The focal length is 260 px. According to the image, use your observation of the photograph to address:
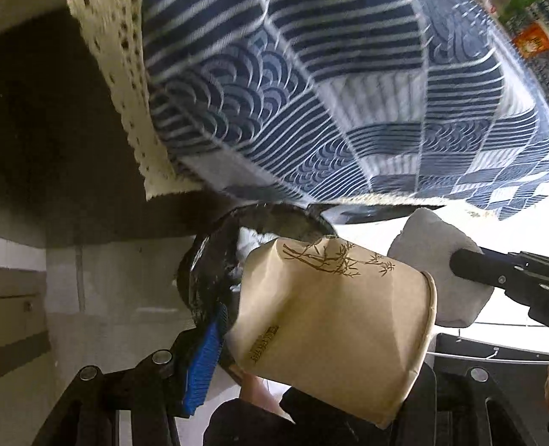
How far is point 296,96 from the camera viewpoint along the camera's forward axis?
0.155 metres

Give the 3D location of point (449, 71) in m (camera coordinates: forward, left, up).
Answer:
(0.118, -0.108, 0.099)

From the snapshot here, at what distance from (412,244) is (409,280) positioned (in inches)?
3.25

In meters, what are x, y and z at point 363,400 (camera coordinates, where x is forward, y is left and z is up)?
(0.060, -0.025, -0.051)

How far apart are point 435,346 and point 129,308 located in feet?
4.624

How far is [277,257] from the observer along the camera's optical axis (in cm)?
10.0

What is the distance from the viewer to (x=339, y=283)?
86mm

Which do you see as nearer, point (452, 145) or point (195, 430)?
point (452, 145)

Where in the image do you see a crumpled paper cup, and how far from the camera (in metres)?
(335, 320), 0.078 metres

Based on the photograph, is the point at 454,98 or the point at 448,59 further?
the point at 454,98

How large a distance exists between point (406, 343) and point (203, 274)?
32.5 cm

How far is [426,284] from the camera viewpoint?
0.269 feet

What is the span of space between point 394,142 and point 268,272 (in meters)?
0.207

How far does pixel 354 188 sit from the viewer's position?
1.151 feet

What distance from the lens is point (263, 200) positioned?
0.999ft

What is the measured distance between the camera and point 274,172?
0.746 feet

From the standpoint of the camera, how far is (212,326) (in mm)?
92

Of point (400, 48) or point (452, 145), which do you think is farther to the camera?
point (452, 145)
